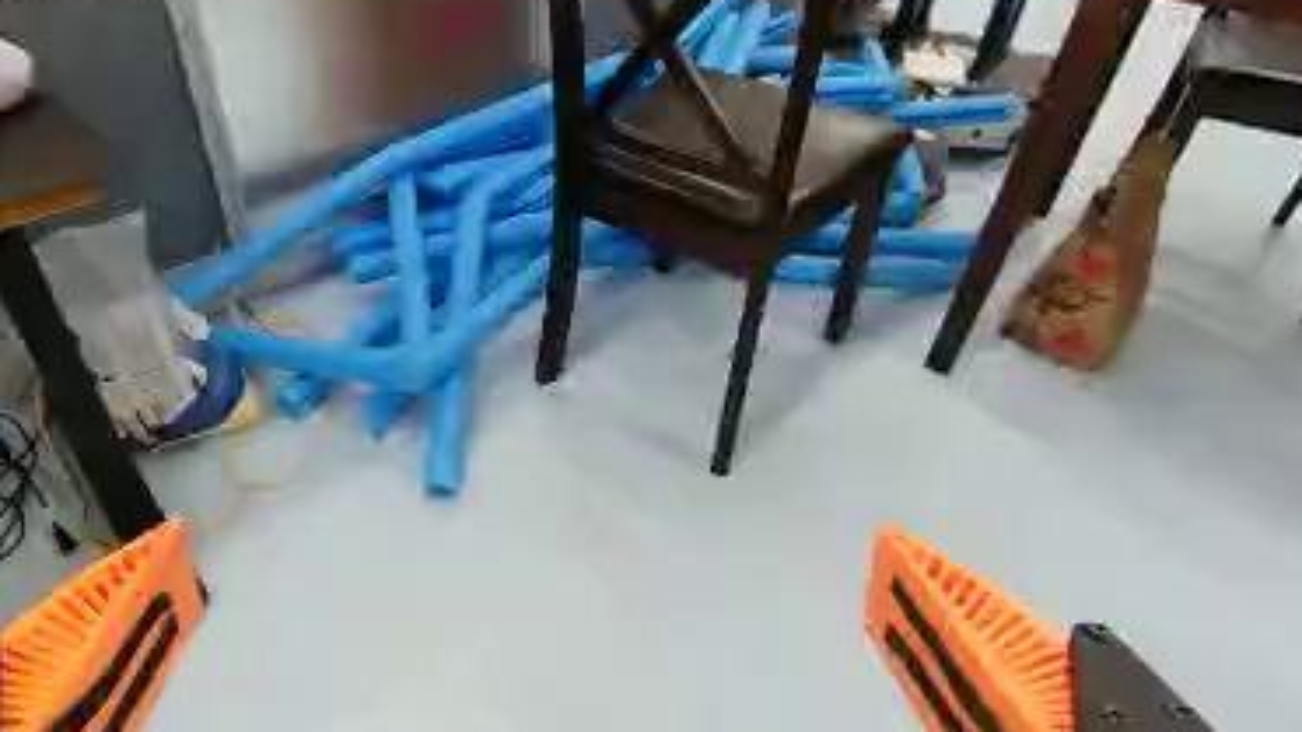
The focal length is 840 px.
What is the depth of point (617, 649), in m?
1.11
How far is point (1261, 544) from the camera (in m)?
1.25
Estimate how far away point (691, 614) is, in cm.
115.4
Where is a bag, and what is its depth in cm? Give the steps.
Pixel: (1079, 302)
Edges: (1046, 356), (1174, 164)
Apparent size = √((1174 - 1046)² + (356 - 164)²) = 231 px
Physical size ≈ 44.2 cm
Distance = focal length · physical size / apparent size = 840 · 44.2 / 231 = 160.7 cm
